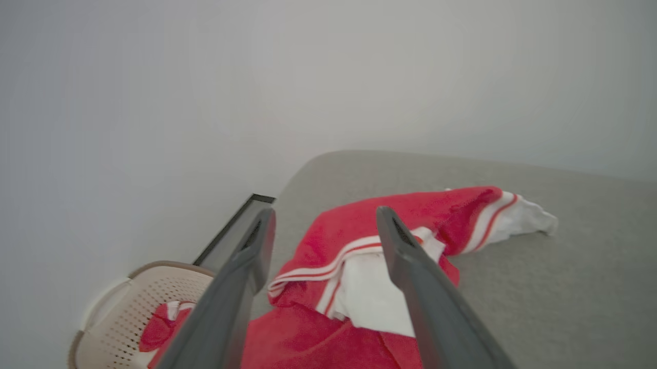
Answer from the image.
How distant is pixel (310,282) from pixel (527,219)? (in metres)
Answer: 0.210 m
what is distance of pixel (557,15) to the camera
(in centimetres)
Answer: 35.7 cm
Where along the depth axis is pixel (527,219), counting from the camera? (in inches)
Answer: 9.1 in
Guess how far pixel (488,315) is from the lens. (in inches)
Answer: 8.4 in
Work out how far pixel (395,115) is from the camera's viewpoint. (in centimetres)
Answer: 54.7 cm
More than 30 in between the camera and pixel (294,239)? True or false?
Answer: false
